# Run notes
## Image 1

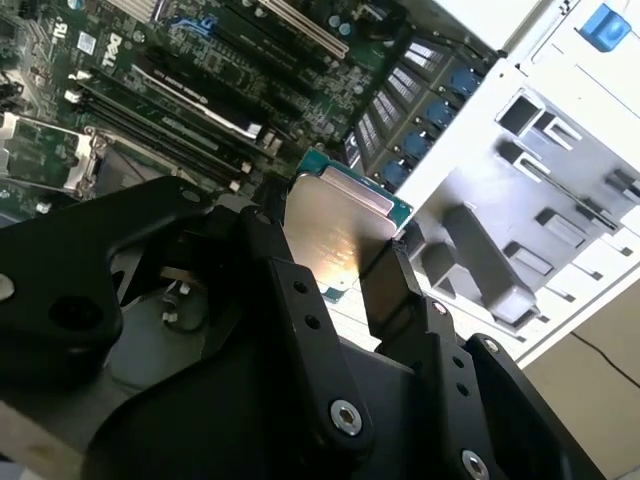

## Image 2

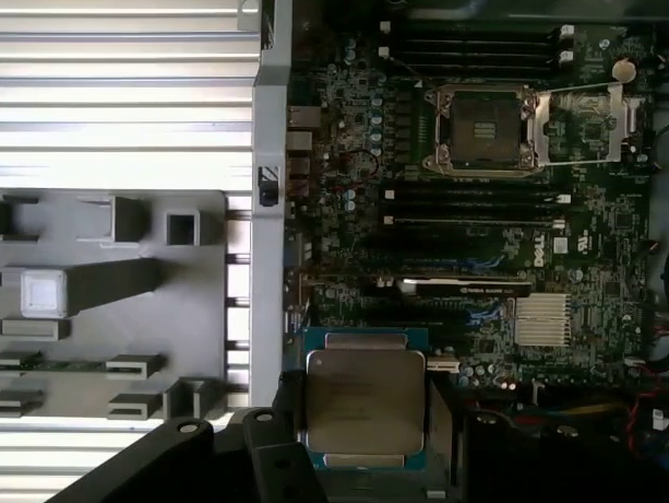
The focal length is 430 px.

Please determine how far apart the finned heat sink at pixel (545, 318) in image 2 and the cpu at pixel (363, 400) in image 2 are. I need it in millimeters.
Somewhere around 266 millimeters.
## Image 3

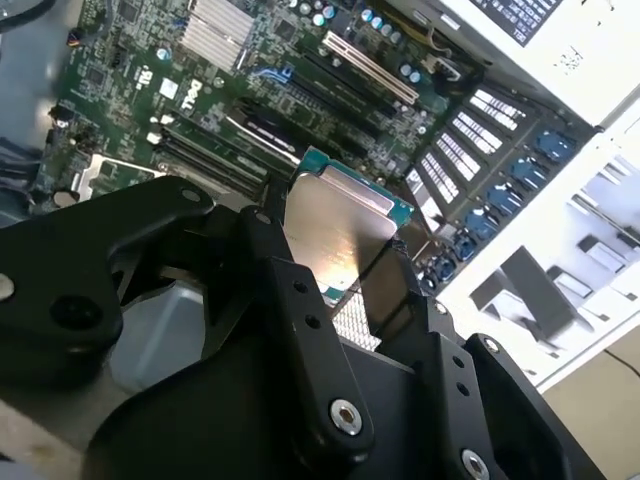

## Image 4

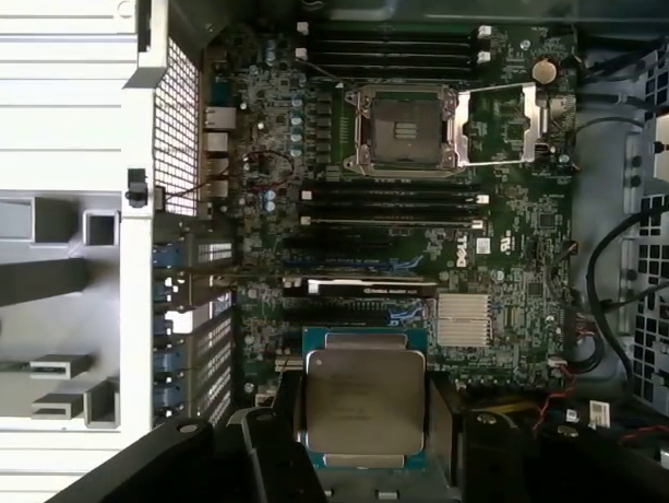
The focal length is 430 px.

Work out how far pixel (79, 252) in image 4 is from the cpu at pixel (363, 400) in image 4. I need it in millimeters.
336 millimeters or so.
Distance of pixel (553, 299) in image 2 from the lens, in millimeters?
The depth is 364 millimeters.
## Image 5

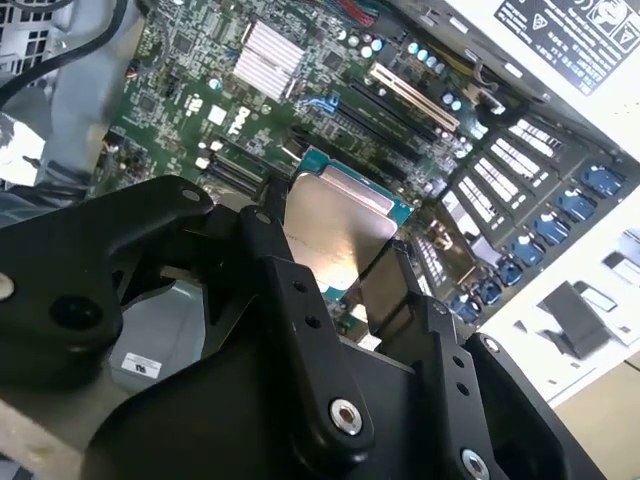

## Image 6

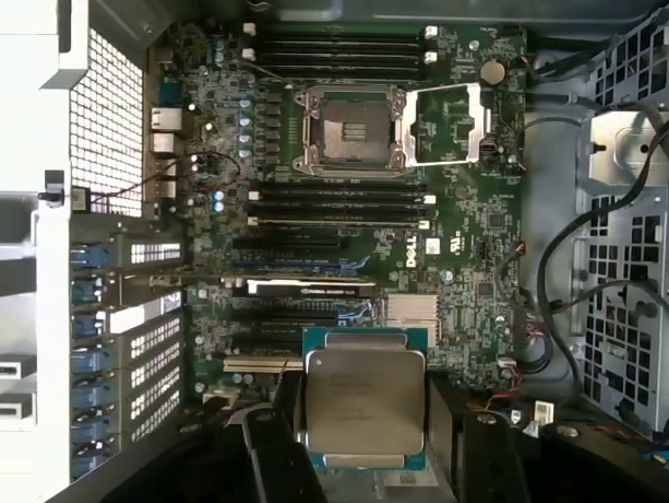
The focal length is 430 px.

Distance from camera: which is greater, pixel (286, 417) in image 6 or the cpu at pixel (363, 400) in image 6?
It's the cpu at pixel (363, 400) in image 6.
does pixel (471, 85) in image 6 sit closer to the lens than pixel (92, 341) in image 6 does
no
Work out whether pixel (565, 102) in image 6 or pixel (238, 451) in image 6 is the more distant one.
Pixel (565, 102) in image 6 is further.
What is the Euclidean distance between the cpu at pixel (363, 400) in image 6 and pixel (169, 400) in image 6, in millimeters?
Looks like 240 millimeters.
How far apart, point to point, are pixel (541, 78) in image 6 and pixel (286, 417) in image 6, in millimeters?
About 377 millimeters apart.
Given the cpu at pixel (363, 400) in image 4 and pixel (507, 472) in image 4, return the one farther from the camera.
Looks like the cpu at pixel (363, 400) in image 4.
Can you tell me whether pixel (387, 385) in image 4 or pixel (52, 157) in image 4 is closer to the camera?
Pixel (387, 385) in image 4, by the look of it.
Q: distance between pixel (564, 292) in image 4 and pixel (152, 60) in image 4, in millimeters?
Looks like 354 millimeters.
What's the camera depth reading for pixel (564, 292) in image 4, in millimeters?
369 millimeters or so.
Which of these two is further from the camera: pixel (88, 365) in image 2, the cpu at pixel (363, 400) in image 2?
Pixel (88, 365) in image 2 lies farther out.
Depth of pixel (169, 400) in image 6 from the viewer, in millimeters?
It's 339 millimeters away.
